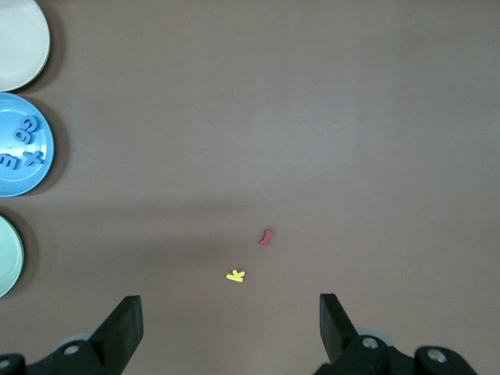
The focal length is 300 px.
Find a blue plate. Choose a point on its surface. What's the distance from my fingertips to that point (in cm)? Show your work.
Where the fingertips would meet: pixel (231, 298), depth ≈ 16.4 cm
Blue plate: pixel (26, 141), depth ≈ 58.8 cm
Ahead = object depth - fingertip depth = 58.8 - 16.4 = 42.4 cm
Right of the fingertips ≈ -43.1 cm
Down from the fingertips ≈ -15.4 cm
Total distance = √(ahead² + right² + down²) = √(42.4² + (-43.1)² + (-15.4)²) = 62.4 cm
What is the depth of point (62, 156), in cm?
59.8
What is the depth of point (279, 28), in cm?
58.0
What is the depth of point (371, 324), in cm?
62.5
